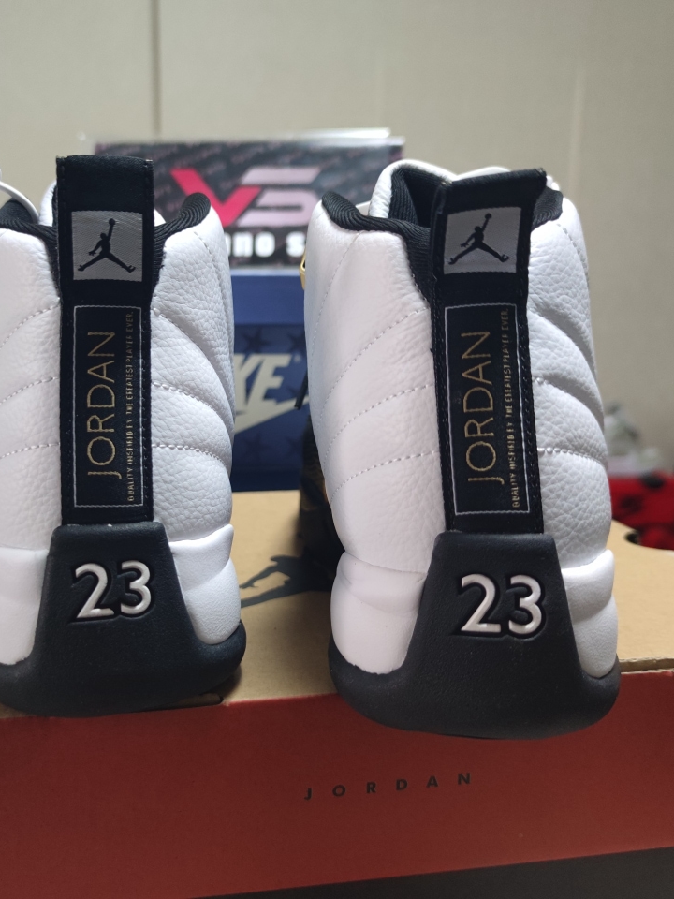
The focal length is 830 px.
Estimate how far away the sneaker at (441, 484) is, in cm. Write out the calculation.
Edge pixels: (441, 170), (481, 735)
True span across the view ≈ 24.4 cm
Span in pixels = √((481 − 441)² + (735 − 170)²) = 566 px
Distance = focal length × true span ÷ span in pixels = 830 × 24.4 ÷ 566 = 35.8 cm
